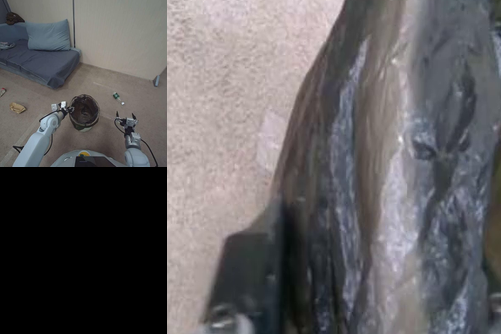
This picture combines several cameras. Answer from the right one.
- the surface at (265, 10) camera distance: 37.7cm
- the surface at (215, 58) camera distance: 33.4cm
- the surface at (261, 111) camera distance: 34.3cm
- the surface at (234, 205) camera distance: 30.4cm
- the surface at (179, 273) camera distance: 26.8cm
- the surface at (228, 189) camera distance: 30.5cm
